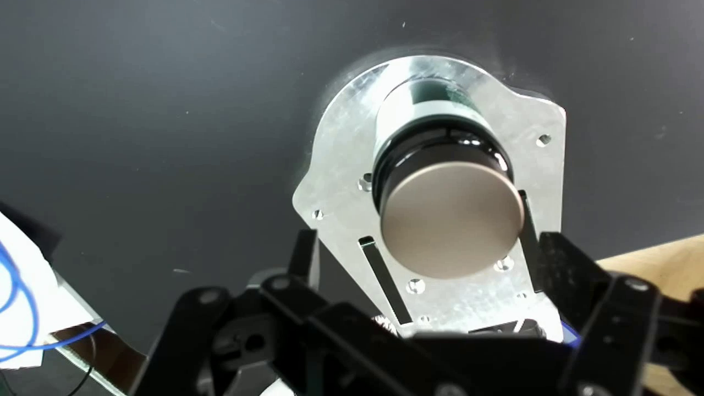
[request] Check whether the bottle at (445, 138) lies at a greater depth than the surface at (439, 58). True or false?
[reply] False
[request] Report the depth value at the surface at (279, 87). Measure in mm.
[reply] 273mm
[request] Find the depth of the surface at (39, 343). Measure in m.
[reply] 0.463m
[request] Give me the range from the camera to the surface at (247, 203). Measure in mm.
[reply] 320mm
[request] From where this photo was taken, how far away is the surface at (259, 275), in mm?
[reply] 353mm
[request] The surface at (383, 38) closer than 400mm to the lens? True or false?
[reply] True
